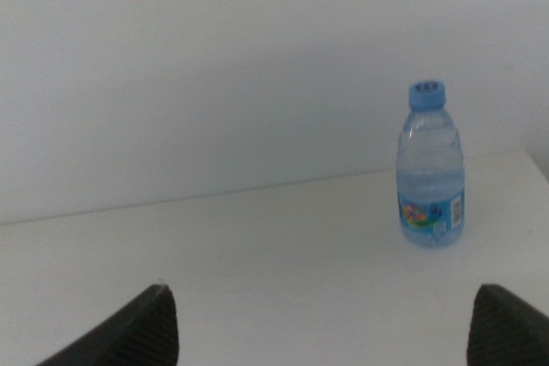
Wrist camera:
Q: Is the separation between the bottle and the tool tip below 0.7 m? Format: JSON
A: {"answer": true}
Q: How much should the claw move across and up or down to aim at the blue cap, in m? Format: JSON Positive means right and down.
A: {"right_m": 0.108, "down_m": -0.010}
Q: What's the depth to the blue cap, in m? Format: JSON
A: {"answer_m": 0.428}
